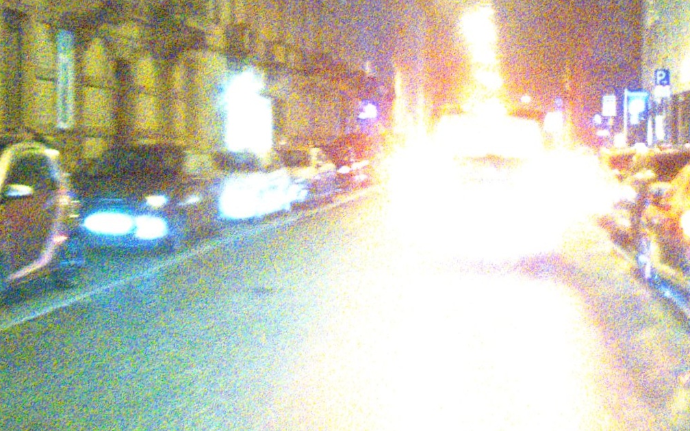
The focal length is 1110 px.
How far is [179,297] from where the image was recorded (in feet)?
36.3

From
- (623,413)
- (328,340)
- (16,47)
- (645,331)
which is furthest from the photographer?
(16,47)

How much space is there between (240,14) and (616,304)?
2970 cm

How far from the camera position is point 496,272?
43.1ft

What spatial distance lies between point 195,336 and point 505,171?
5.49 m

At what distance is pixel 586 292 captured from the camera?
1141 centimetres

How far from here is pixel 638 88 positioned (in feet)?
96.6

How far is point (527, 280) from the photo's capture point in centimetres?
1234

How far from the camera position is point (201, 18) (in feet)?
113

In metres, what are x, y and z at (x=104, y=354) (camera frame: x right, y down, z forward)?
(-1.75, 0.96, 8.28)

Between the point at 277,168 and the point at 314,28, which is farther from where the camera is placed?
the point at 314,28

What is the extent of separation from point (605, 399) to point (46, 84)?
17918mm

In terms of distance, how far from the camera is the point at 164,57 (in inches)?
1217

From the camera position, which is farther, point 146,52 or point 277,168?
point 146,52

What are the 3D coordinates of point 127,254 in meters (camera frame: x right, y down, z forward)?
(-2.96, 0.49, 15.45)

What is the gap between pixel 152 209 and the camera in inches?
610

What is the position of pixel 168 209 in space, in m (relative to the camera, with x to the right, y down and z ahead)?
(-2.44, -0.08, 15.60)

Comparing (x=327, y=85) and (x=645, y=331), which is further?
(x=327, y=85)

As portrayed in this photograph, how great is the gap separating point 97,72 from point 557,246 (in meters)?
14.9

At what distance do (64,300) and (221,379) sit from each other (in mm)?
4360

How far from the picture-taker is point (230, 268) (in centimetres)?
1334

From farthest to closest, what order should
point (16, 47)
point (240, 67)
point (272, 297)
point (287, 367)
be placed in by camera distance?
1. point (240, 67)
2. point (16, 47)
3. point (272, 297)
4. point (287, 367)

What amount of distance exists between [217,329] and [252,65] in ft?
85.8
